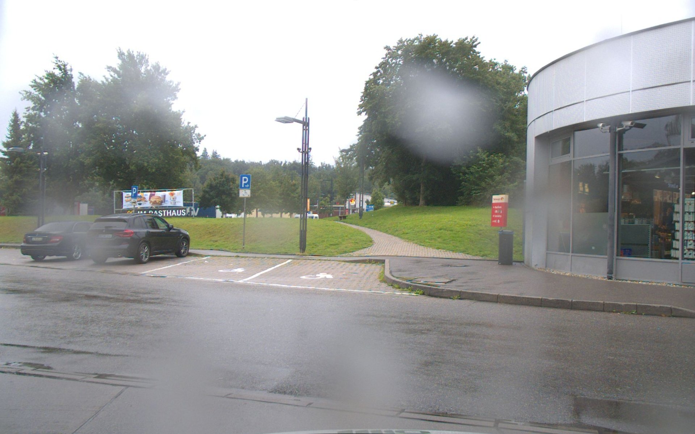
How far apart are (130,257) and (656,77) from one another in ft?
53.2

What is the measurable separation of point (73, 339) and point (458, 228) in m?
23.6

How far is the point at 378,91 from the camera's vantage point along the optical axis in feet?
142

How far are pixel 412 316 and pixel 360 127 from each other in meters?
36.1

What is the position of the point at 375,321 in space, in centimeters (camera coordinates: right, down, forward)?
(34, 155, 878)

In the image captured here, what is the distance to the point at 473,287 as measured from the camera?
11623 mm

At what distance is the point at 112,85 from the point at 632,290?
48.2 m

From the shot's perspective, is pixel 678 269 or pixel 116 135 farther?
pixel 116 135

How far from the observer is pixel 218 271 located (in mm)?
17091

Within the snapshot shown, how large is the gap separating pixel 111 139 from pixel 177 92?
7928mm

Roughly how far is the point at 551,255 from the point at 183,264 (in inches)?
461

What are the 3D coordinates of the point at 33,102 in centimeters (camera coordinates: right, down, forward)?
(-2919, -965, 5328)

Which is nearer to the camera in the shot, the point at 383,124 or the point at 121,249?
the point at 121,249

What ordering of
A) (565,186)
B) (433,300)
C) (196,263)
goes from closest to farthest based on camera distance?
(433,300)
(565,186)
(196,263)

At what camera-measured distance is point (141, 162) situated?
4928 cm

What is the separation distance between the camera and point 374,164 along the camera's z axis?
47296 mm

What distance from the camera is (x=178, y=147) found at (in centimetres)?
5496

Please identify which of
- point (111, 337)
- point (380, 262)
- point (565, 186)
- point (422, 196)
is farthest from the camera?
point (422, 196)

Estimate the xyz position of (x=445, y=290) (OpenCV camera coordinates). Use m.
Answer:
(1.83, 1.46, 11.55)

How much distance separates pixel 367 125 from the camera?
44.9m

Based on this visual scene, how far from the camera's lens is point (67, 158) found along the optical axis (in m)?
50.7

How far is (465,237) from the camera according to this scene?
2745cm

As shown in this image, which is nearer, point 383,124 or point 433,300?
point 433,300
